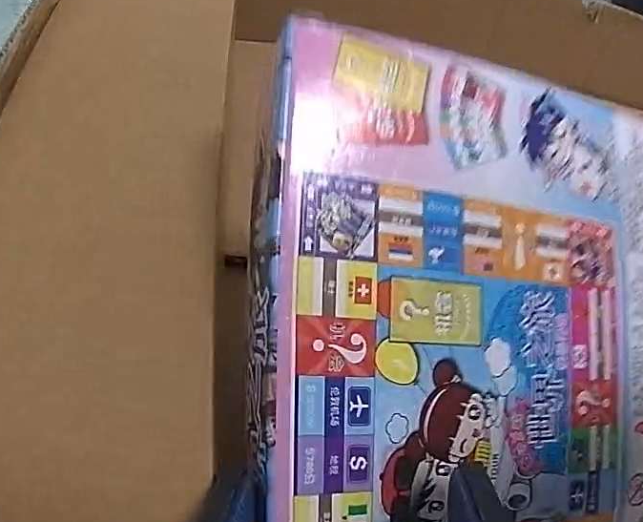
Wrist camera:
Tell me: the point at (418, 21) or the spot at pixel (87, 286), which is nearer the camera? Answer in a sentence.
Of the point at (418, 21) and the spot at pixel (87, 286), the one in front from the camera's view is the spot at pixel (87, 286).
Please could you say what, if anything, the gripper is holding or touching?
Possibly the colourful printed box; contact isn't clear
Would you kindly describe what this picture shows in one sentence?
A colourful box printed with a board game design and cartoon characters stands in or against brown cardboard, with dark gripper tips at the bottom edge of the view.
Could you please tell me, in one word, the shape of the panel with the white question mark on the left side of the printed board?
Rectangle
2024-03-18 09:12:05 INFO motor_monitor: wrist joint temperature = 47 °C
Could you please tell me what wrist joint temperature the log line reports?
47 °C
